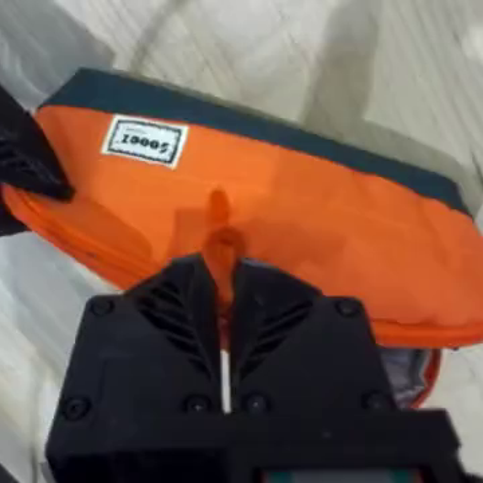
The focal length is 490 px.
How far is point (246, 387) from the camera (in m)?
0.11
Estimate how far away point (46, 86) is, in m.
0.26
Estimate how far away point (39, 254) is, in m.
0.32
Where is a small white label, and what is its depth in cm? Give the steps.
Position in the image: (141, 140)
Endpoints: (108, 132), (183, 148)
Apparent size = sqrt((183 - 108)^2 + (148 - 132)^2) = 77 px
Real size: about 3.6 cm
Distance = focal length * real size / apparent size = 490 * 3.6 / 77 = 22.9 cm
